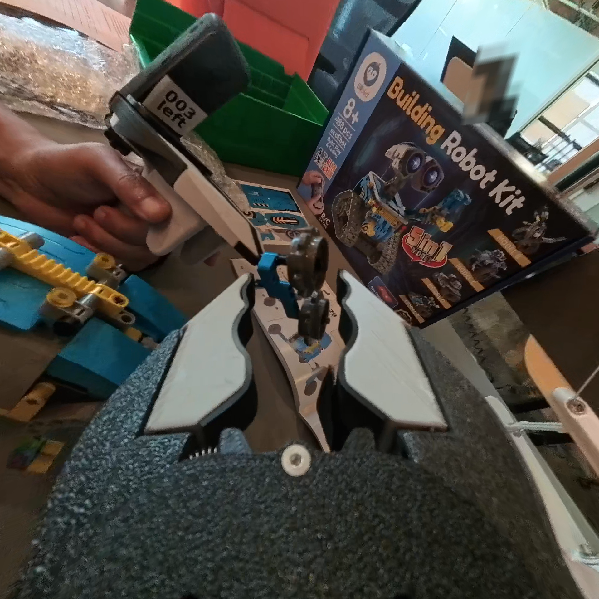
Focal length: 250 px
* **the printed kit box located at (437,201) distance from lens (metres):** 0.289
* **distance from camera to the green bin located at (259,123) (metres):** 0.363
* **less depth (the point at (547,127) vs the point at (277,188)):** point at (277,188)
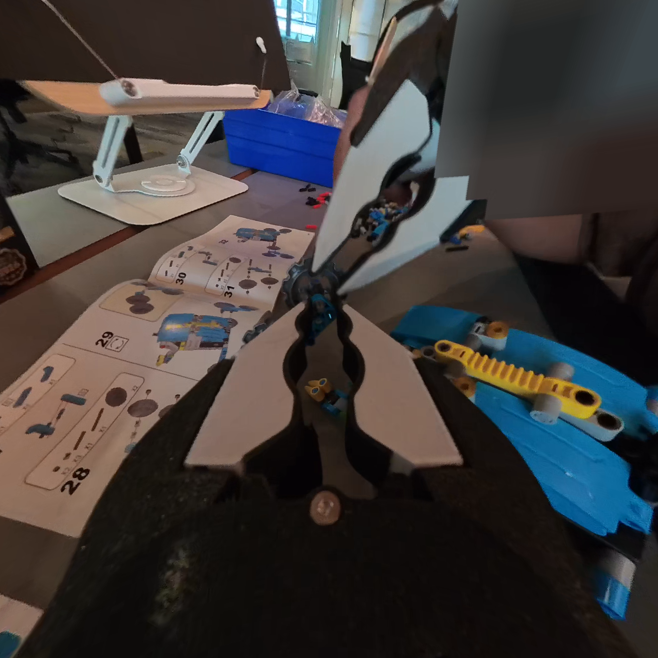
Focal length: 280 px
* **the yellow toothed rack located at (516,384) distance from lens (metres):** 0.104
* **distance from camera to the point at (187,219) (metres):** 0.373
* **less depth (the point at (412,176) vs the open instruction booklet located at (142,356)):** point at (412,176)
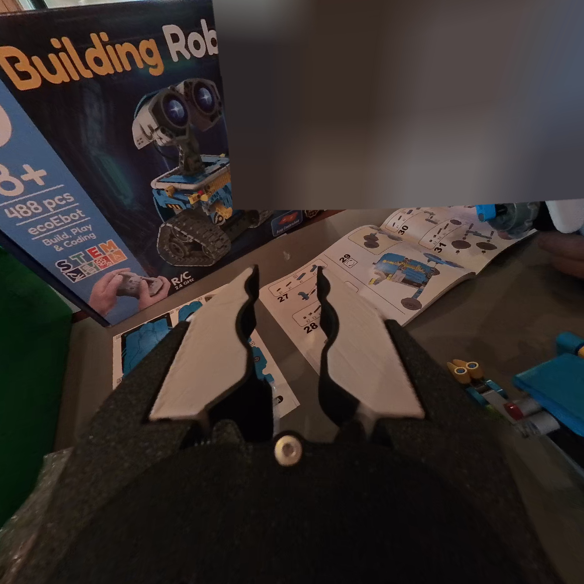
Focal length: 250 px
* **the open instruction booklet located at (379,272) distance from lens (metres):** 0.249
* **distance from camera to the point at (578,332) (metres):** 0.186
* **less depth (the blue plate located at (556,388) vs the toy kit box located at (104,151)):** blue plate
